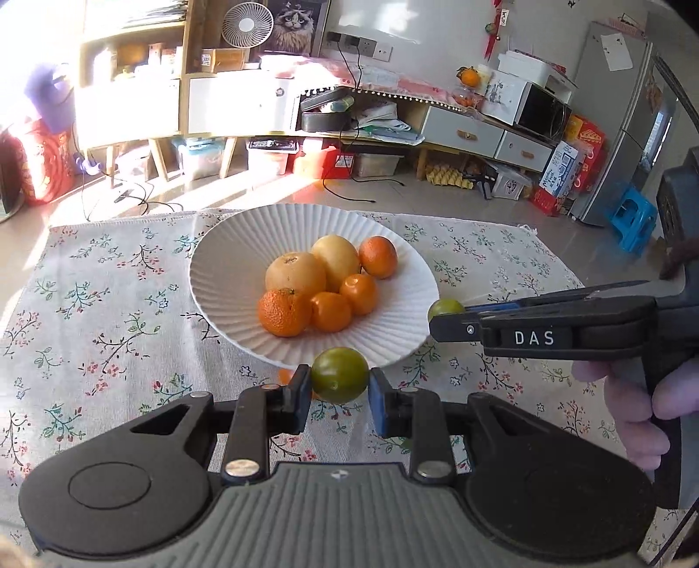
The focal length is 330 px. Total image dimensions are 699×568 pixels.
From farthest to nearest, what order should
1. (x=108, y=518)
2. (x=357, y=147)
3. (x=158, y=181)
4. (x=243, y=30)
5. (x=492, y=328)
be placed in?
(x=357, y=147)
(x=158, y=181)
(x=243, y=30)
(x=492, y=328)
(x=108, y=518)

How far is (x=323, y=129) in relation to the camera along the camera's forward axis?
106.9 cm

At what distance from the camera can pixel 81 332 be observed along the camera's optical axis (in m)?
0.208

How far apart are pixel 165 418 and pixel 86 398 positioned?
0.166 meters

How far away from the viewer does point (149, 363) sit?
208 millimetres

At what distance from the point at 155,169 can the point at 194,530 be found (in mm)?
1286

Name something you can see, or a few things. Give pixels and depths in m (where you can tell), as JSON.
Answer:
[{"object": "green citrus", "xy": [340, 375], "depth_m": 0.145}, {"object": "white ribbed plate", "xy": [227, 262], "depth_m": 0.270}, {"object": "orange fruit", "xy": [285, 375]}]

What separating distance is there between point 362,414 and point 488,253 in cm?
32.5

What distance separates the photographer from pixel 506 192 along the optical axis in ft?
5.076

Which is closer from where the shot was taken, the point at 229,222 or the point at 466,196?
the point at 229,222

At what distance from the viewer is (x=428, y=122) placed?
3.817 ft

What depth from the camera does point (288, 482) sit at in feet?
0.181

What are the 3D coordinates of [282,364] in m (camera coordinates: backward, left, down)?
(-0.191, 0.034, 0.039)

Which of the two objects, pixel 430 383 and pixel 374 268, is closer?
pixel 430 383

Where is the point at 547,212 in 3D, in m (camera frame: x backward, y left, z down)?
(-1.610, -1.243, -0.519)

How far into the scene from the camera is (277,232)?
31.9 centimetres

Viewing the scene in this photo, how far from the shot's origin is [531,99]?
1.145 m

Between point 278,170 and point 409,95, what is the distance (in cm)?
59.4
